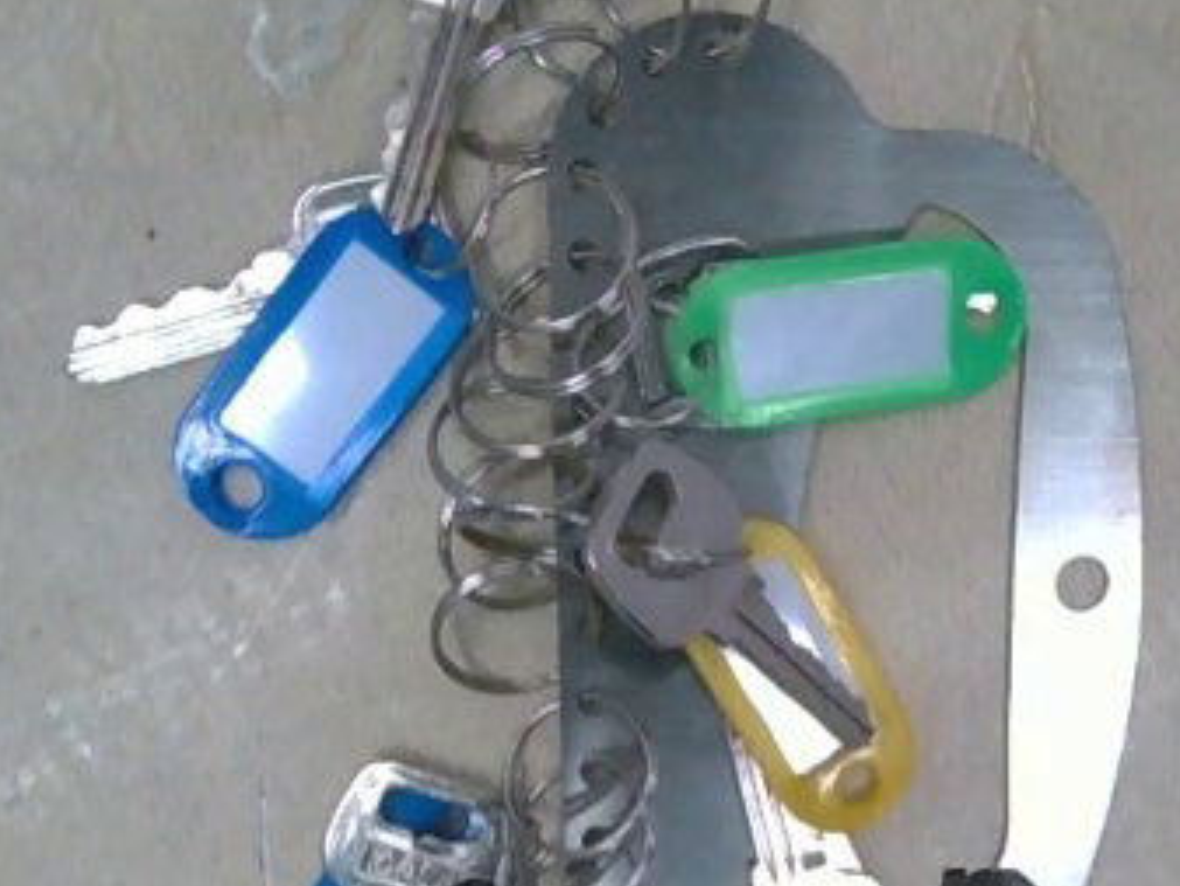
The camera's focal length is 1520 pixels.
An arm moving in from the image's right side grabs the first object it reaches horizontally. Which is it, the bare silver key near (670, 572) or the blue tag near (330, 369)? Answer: the bare silver key
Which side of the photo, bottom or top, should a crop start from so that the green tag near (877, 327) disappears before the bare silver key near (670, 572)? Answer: top
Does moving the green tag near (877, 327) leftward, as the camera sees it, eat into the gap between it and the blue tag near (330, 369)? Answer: yes
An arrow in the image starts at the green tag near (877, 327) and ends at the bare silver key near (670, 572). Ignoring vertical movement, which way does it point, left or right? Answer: left
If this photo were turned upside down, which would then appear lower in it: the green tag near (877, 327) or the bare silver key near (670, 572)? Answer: the green tag
